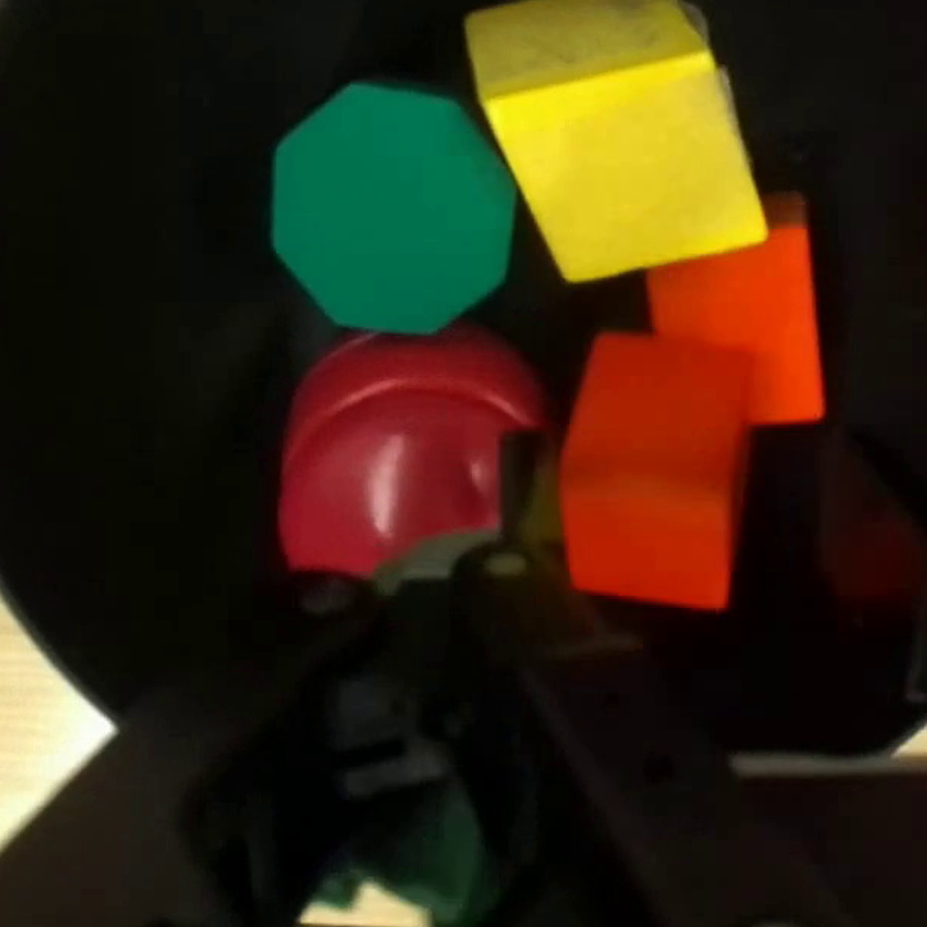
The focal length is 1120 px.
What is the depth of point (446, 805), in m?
0.122
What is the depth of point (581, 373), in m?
0.223
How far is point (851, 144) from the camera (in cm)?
19.7
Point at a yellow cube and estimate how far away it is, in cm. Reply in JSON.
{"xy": [599, 84], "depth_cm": 16.0}
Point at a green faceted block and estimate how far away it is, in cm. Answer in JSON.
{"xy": [394, 184], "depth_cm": 17.2}
